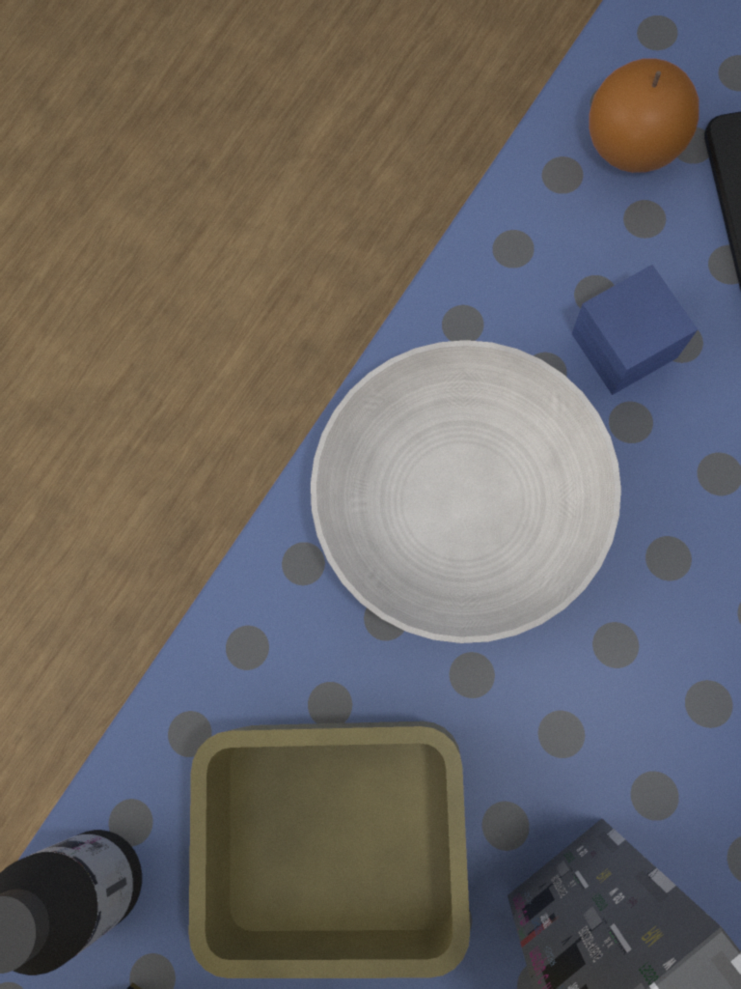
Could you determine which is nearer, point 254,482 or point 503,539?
point 503,539

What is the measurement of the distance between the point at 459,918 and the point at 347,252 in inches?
48.63

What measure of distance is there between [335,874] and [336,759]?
2.25 inches

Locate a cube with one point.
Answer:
[632, 329]

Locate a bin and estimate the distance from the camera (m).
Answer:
(328, 852), 0.467 m

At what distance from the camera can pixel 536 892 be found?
425 mm

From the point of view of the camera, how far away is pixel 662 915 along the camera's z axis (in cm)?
29.9

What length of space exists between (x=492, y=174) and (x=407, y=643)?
281 millimetres

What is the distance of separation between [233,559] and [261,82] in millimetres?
1307

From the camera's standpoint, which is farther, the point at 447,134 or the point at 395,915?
the point at 447,134

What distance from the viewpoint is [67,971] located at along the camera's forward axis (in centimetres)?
46.9

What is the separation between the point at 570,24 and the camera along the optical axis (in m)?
1.541

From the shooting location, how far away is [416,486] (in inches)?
19.71

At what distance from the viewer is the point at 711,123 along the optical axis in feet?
1.721

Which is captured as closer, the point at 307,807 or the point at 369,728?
the point at 369,728

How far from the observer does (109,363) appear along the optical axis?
1487mm

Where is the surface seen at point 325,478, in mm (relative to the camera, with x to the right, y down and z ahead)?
(-24, -8, 475)

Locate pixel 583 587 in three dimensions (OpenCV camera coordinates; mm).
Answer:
(105, 46, 445)

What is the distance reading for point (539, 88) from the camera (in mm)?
1522
